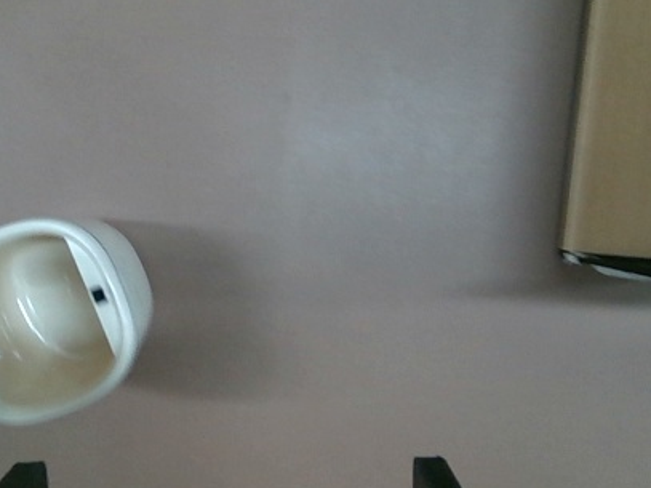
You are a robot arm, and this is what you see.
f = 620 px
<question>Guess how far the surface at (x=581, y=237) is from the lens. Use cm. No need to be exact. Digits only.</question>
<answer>55</answer>
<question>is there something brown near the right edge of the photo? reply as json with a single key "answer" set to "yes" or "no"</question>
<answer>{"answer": "yes"}</answer>
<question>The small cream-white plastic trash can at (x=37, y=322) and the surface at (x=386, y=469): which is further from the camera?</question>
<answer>surface at (x=386, y=469)</answer>
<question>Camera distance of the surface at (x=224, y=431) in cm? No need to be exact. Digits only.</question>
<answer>55</answer>
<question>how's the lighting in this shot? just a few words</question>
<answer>dim with soft shadows</answer>
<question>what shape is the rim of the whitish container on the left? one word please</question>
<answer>round</answer>
